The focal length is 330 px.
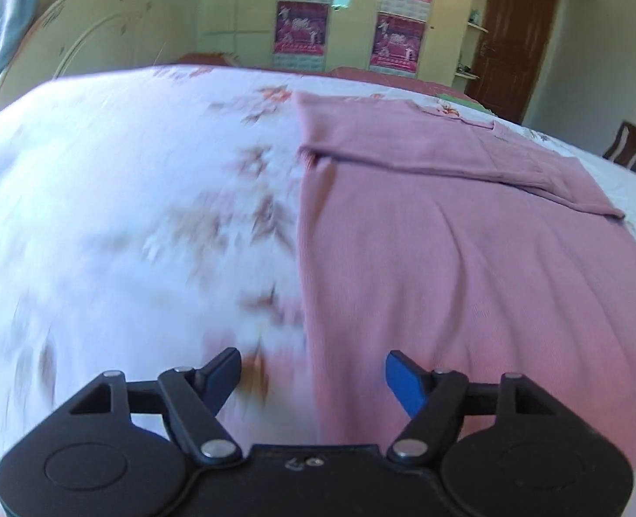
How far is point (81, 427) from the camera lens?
5.3 centimetres

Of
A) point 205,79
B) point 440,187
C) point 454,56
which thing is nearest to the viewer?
point 440,187

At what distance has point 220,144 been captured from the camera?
308 millimetres

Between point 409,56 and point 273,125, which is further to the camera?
point 409,56

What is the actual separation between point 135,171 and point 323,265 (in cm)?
19.5

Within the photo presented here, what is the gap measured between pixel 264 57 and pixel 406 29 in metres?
1.106

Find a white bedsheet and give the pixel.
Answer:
(119, 192)

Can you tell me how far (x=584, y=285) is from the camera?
208 mm

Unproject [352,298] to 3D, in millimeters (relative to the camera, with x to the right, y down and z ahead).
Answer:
(19, 22, 176)

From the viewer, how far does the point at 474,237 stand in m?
0.230

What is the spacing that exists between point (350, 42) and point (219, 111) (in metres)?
2.263

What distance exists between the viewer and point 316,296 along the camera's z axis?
179mm

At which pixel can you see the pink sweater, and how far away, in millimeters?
(477, 262), 210 millimeters

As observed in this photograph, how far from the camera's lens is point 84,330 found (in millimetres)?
139

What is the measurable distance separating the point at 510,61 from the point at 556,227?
333.9 centimetres

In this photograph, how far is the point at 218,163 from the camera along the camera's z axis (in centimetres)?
27.8

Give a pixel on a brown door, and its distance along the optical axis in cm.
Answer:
(516, 48), 227.6 cm

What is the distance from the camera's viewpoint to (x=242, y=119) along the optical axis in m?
0.360

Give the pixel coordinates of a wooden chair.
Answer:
(628, 146)

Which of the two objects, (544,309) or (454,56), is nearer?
(544,309)

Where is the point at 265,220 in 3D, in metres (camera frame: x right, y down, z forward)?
(-0.036, -0.026, 0.223)
